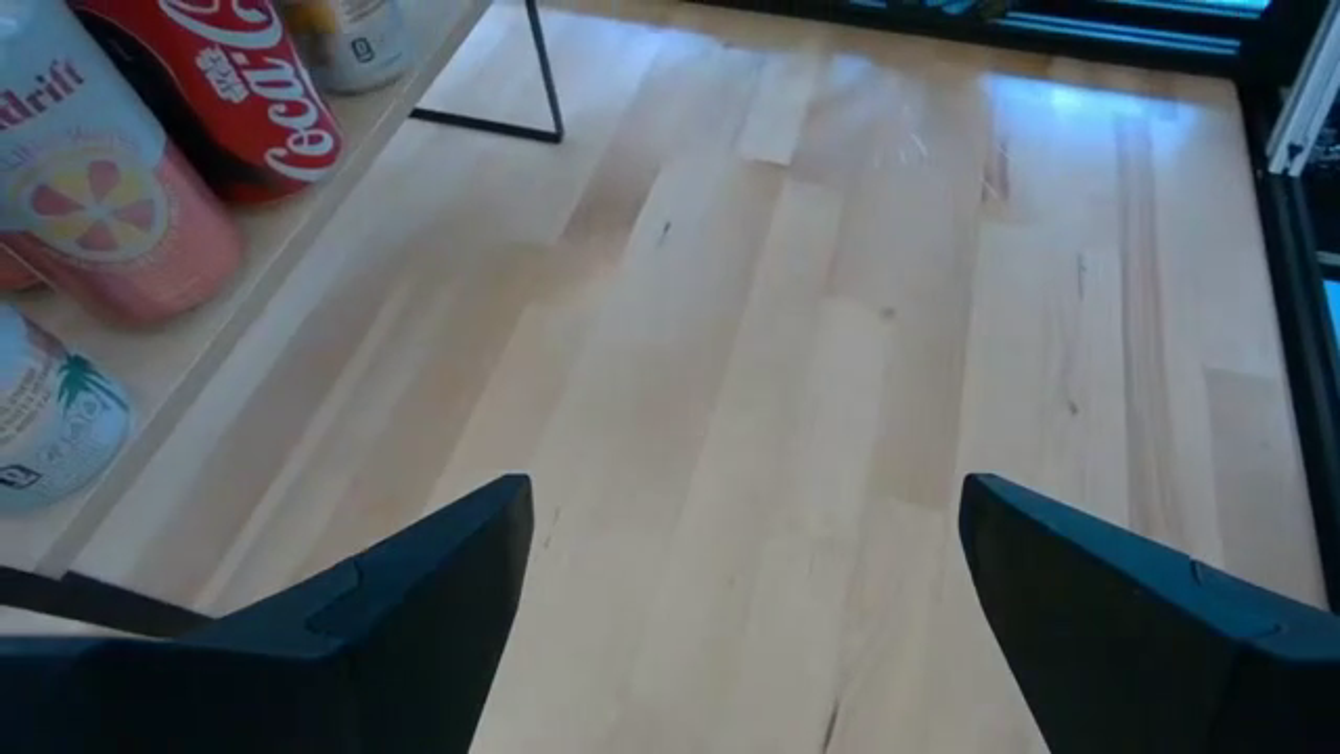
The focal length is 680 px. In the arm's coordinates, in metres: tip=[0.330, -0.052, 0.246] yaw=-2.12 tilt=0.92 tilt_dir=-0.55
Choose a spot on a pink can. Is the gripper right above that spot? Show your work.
Pink can: at (95, 200)
Going straight down, the gripper lands at: (697, 709)
Error right in the image ≈ -0.200 m
Error up in the image ≈ 0.125 m
Image right, in the arm's axes = (cos(yaw), sin(yaw)) = (cos(-2.12), sin(-2.12)) = (-0.522, -0.853)
Image up, in the arm's axes = (-sin(yaw), cos(yaw)) = (0.853, -0.522)
Move = error right × image right + error up × image up = -0.200 × (-0.522, -0.853) + 0.125 × (0.853, -0.522) = (0.211, 0.105) m
New position = tip + move = (0.330, -0.052) + (0.211, 0.105) = (0.541, 0.053) m
Distance to move = √(0.211² + 0.105²) = 0.236 m
Lined up (within 0.02 m)? 0.236 ≥ 0.02, so no
